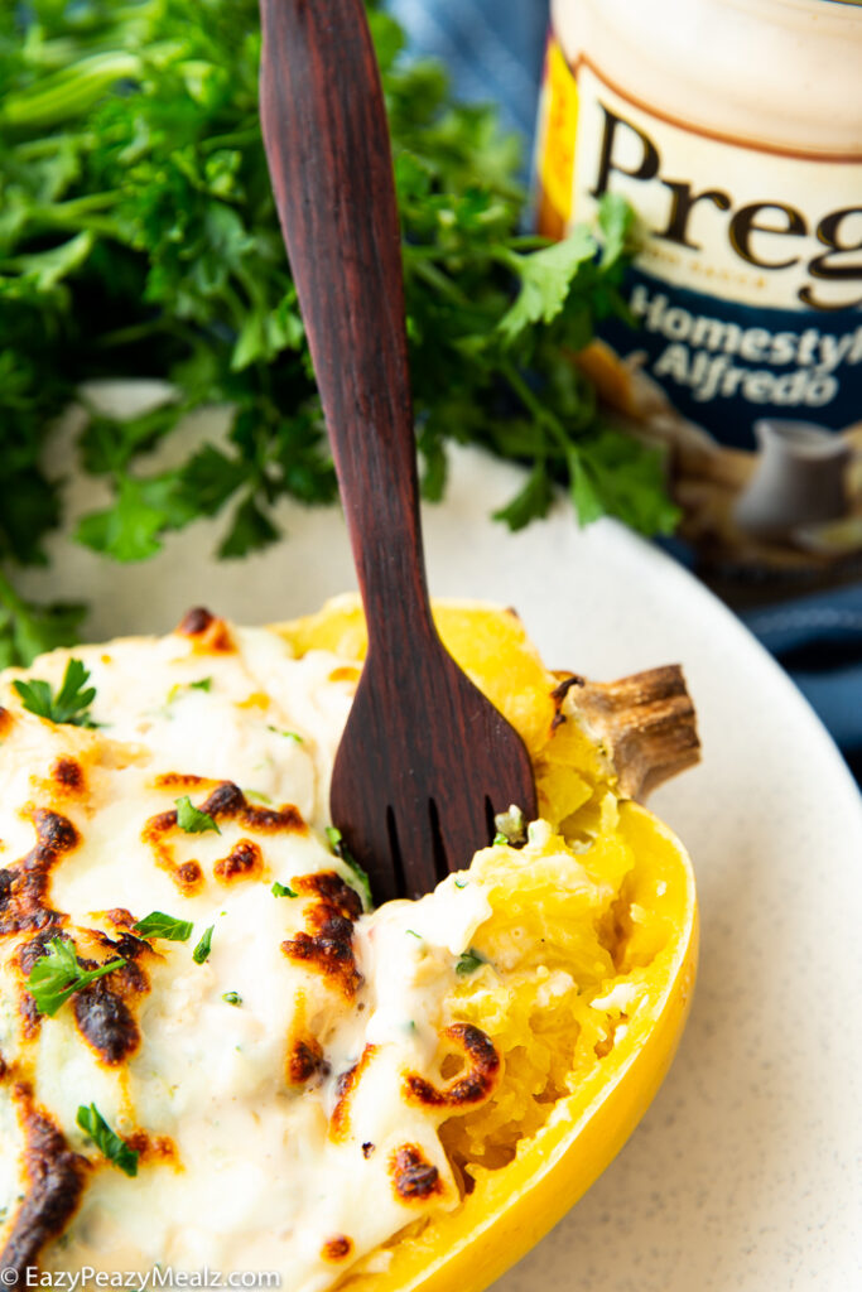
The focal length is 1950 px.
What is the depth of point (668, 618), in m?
0.47
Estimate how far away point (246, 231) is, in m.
0.46
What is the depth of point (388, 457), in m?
0.38
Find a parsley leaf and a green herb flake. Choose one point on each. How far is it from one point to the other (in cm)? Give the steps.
Parsley leaf: at (545, 281), depth ~ 43.9 cm
Green herb flake: at (62, 975), depth ~ 33.3 cm
Difference across the image ~ 16.4 cm
Depth difference = 43.9 - 33.3 = 10.6 cm
Straight-line distance = sqrt(difference across the image**2 + depth difference**2) = sqrt(16.4**2 + 10.6**2) = 19.5 cm
